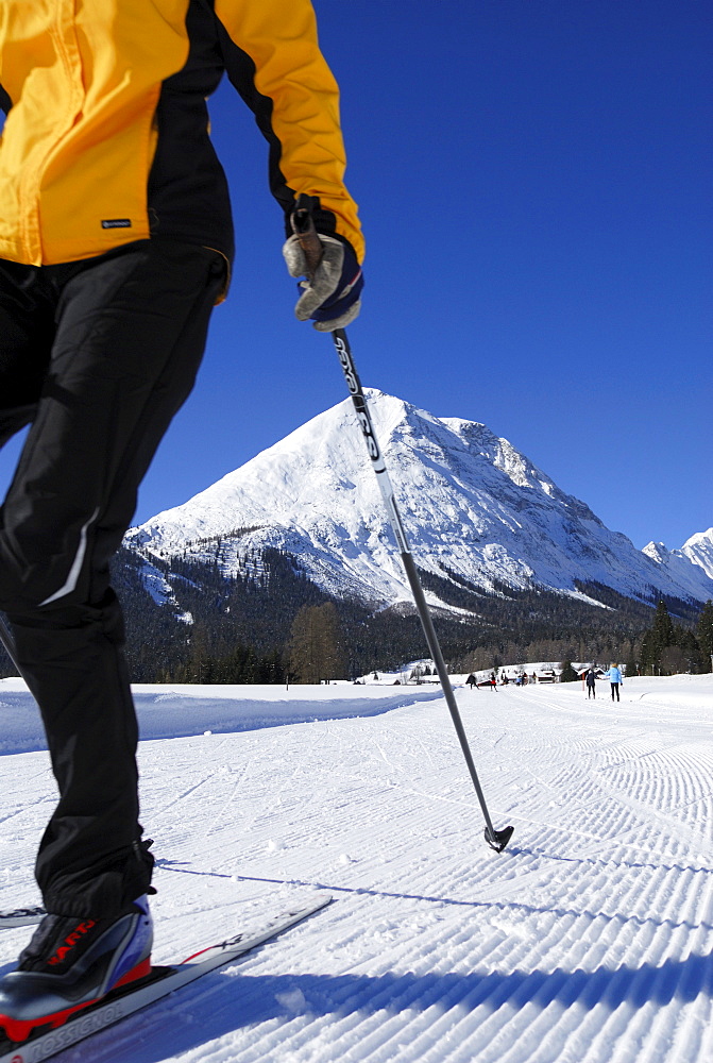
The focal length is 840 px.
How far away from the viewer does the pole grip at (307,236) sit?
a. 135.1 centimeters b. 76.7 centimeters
a.

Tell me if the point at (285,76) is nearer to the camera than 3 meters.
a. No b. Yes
b.

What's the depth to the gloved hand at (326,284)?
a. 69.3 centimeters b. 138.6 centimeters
b.

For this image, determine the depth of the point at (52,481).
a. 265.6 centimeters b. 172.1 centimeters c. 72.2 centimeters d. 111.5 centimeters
d.

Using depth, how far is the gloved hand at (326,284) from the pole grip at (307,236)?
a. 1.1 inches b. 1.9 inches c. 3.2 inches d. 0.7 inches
c.

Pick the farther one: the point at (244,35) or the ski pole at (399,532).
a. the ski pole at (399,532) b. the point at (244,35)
a.

